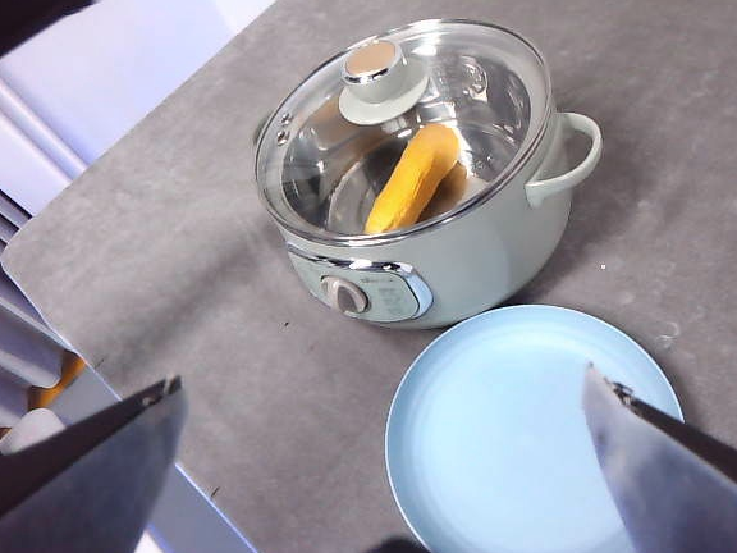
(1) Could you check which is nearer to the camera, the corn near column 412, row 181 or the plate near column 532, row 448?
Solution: the plate
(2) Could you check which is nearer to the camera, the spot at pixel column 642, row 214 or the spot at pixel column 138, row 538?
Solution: the spot at pixel column 138, row 538
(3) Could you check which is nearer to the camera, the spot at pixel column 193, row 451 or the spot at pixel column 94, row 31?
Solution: the spot at pixel column 193, row 451
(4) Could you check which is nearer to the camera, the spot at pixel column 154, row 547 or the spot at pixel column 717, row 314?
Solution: the spot at pixel column 717, row 314
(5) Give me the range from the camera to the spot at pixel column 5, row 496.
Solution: 8.0 centimeters
